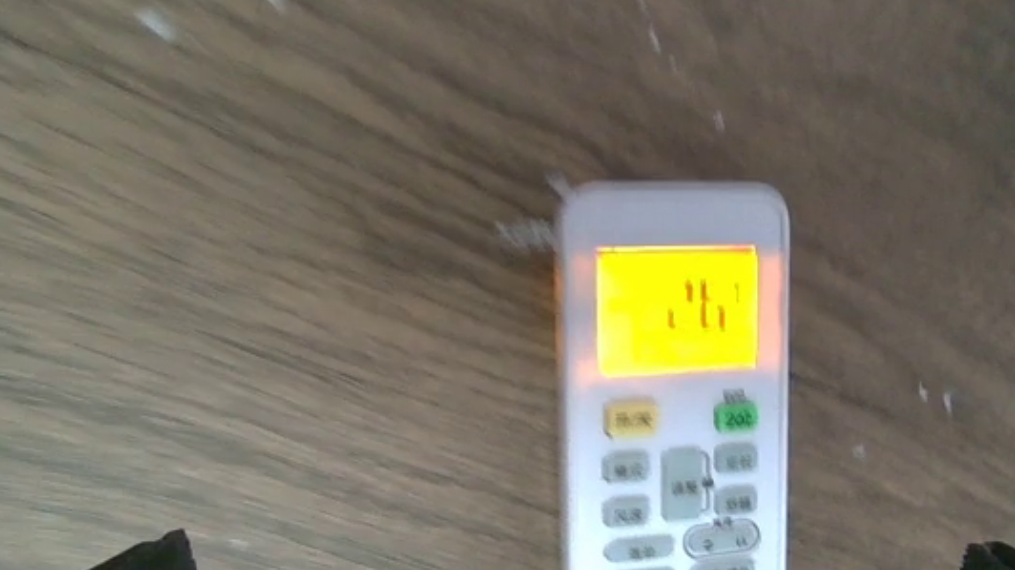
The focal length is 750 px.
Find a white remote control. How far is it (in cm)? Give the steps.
Position in the image: (674, 271)
Edge pixels: (565, 463), (787, 463)
Size in the image = 787 - 565 = 222 px
True size ≈ 5.4 cm
Depth = focal length × true size / size in the image = 750 × 5.4 / 222 = 18.2 cm
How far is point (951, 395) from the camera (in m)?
0.211
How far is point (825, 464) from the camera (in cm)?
20.2
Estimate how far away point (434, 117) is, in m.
0.170
